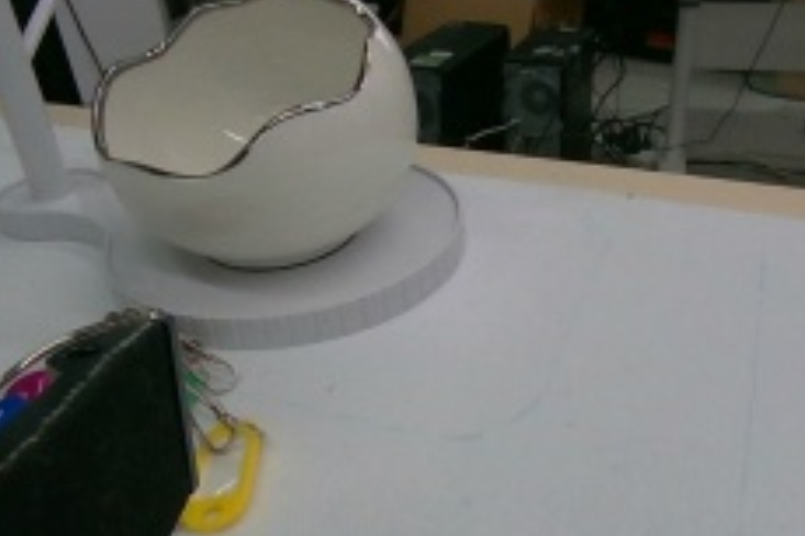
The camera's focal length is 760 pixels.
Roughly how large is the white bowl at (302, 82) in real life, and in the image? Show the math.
Physical size ≈ 12.4 cm
Edge pixels: (136, 217), (394, 41)
Size in pixels = √((394 − 136)² + (217 − 41)²) = 312 px
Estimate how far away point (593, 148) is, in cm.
203.3
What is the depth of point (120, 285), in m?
0.325
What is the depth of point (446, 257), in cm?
34.2
